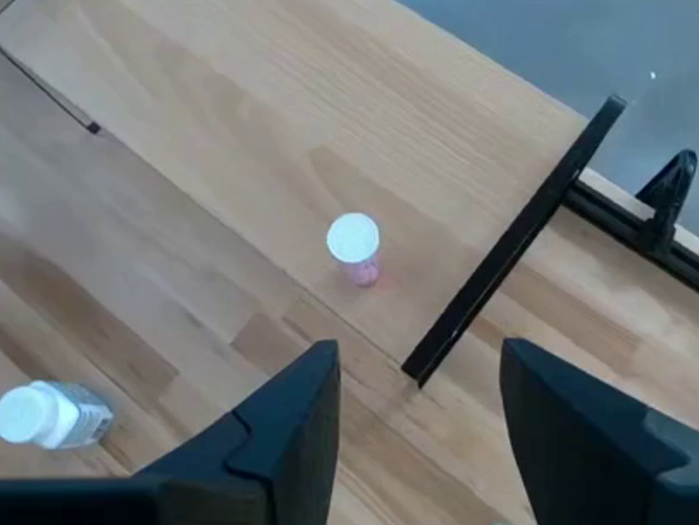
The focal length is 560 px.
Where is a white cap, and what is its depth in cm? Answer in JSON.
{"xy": [355, 233], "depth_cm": 28.3}
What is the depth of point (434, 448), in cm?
45.9
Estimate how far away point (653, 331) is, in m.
0.465
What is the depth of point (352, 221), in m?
0.285
